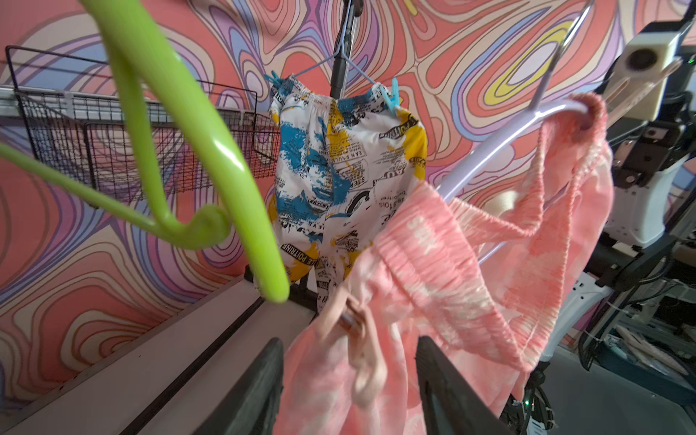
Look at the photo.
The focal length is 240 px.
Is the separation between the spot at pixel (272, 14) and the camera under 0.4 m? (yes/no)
no
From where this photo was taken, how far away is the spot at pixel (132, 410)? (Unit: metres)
0.42 m
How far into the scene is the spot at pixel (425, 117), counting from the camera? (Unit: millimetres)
805 mm
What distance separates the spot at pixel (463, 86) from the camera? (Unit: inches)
29 in
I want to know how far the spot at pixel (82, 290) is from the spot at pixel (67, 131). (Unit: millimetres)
258 mm
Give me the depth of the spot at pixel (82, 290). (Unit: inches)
17 in
